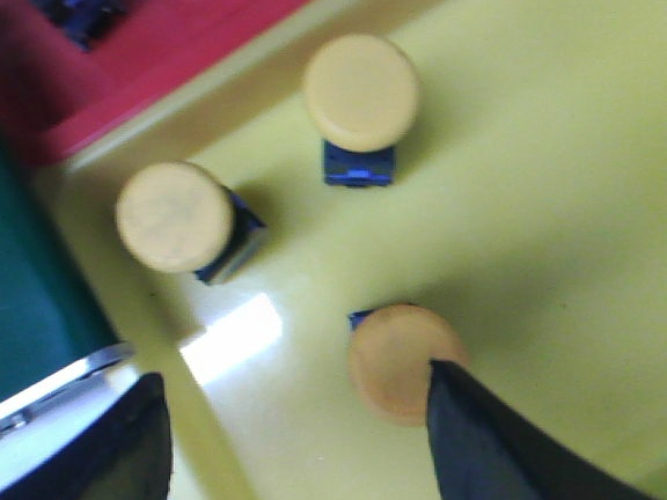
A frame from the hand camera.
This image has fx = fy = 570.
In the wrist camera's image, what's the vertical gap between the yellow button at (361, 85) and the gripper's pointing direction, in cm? 5.8 cm up
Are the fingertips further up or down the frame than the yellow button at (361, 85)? down
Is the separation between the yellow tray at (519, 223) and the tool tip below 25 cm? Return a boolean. true
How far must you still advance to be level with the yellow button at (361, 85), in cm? approx. 9.6 cm
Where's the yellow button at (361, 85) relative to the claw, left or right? right
